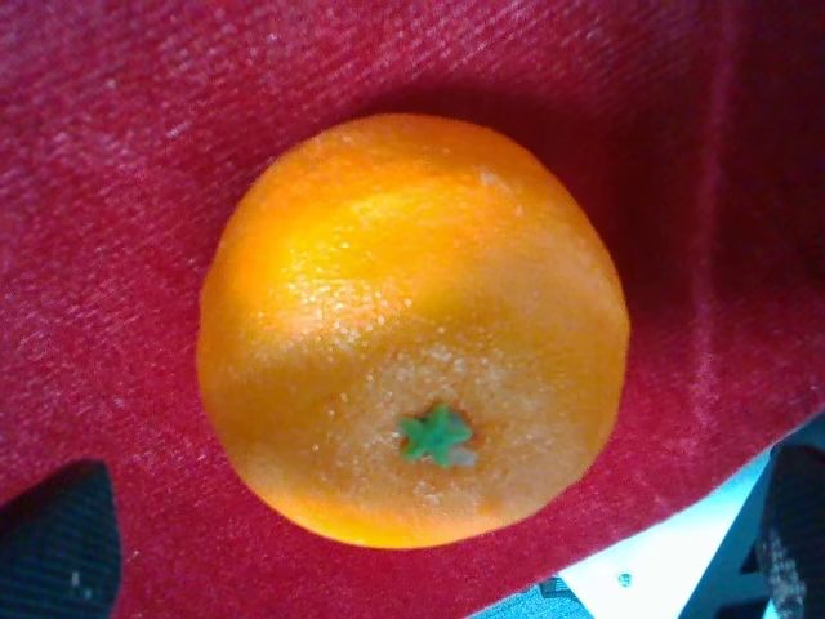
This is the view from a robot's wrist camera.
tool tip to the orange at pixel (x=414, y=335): 3.2 centimeters
